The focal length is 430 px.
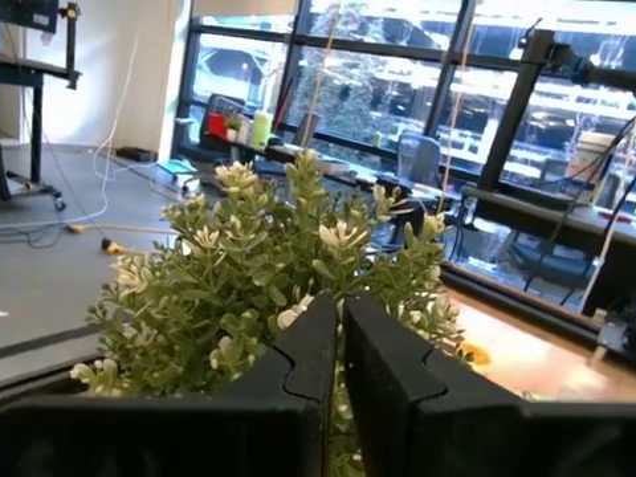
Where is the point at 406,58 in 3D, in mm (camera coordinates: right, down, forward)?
(747, -1538, 3737)

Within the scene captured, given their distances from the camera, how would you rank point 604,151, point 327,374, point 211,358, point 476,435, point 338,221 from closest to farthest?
point 476,435
point 327,374
point 211,358
point 338,221
point 604,151

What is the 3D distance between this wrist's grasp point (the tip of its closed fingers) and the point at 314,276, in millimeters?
71

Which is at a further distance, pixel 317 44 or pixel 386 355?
pixel 317 44

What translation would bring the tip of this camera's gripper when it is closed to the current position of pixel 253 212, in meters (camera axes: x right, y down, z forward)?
(-0.030, -0.031, 0.066)

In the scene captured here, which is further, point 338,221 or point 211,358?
point 338,221

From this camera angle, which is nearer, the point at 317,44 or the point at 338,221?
the point at 338,221

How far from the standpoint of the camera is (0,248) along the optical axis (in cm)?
227.3

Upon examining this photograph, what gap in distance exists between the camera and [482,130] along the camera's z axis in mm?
3473

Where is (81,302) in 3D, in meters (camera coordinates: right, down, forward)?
(-1.147, 0.311, 1.998)

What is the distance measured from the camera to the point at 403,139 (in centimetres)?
366.1

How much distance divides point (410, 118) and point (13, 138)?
3.596 m

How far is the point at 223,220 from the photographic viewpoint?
178 millimetres

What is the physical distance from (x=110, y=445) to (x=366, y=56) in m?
4.257

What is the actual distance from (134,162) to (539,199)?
15.814 feet

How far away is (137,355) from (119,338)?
0.013 metres

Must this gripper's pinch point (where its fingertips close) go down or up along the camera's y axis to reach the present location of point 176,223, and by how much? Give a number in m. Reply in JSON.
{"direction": "up", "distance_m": 0.027}

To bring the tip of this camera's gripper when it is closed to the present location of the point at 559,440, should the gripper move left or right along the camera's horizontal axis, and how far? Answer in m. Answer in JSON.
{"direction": "right", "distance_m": 0.017}

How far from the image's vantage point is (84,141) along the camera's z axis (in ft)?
14.624

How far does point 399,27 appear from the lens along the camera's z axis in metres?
3.740

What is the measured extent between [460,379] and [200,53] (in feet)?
18.029

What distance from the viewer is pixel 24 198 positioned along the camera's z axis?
10.044 ft

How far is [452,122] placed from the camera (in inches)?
138.58

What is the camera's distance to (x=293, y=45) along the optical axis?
4.289m

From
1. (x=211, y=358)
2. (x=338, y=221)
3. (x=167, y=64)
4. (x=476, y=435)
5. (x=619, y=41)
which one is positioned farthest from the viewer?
(x=167, y=64)

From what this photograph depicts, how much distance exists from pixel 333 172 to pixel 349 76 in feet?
6.883

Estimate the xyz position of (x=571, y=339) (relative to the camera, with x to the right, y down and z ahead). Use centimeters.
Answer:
(39.8, 16.0, 69.7)
